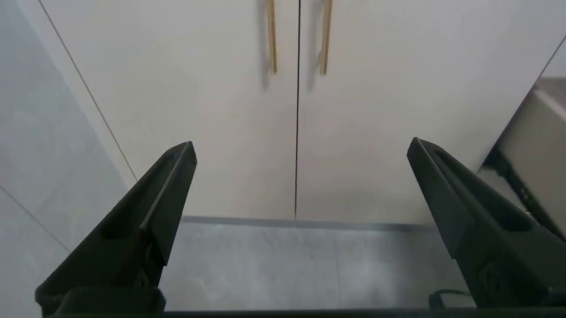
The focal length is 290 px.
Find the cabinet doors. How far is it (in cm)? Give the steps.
Location: (398, 106)
Edge pixels: (300, 112), (515, 112)
Span in the image = 515 - 300 = 215 px
True span ~ 38.6 cm
Depth = focal length * true span / span in the image = 290 * 38.6 / 215 = 52.1 cm
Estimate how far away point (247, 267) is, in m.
0.776
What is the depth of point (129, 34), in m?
0.431
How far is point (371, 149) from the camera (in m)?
0.579
